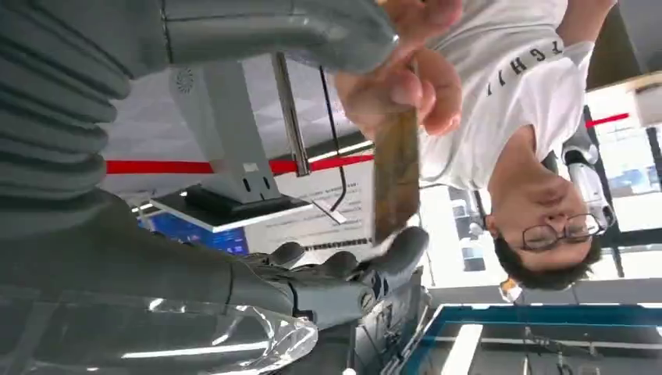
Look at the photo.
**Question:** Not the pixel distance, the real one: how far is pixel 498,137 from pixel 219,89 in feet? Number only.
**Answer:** 3.1

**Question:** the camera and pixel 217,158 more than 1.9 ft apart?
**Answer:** Yes.

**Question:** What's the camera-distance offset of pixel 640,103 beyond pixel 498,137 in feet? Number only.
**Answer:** 4.5

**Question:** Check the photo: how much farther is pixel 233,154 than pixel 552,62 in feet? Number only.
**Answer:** 1.7

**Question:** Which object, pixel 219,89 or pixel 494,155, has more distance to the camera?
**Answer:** pixel 219,89

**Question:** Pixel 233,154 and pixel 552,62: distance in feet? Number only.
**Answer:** 3.2

